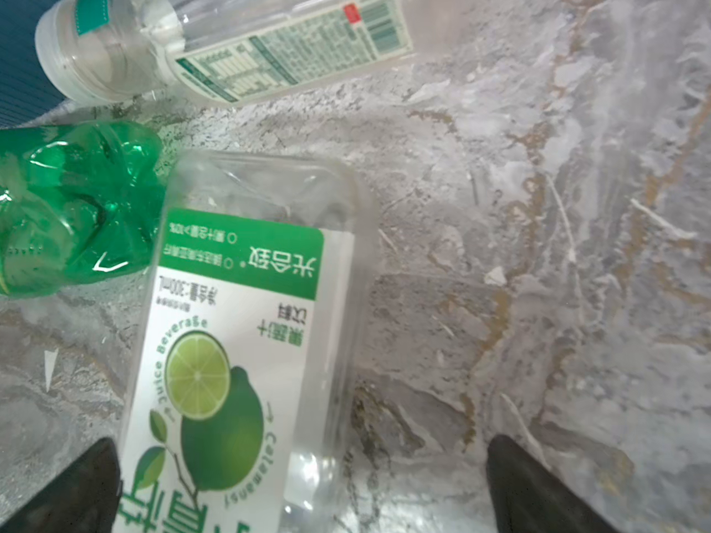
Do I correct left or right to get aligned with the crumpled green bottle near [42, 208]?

Aligning the TCP with the crumpled green bottle near [42, 208] requires a shift to the left.

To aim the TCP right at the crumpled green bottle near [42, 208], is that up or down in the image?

To face the crumpled green bottle near [42, 208] head-on, the arm should shift in its camera frame up.

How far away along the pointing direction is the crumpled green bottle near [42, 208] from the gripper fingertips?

Along the gripper's pointing direction, the crumpled green bottle near [42, 208] lies ahead of the fingertips by 61 mm.

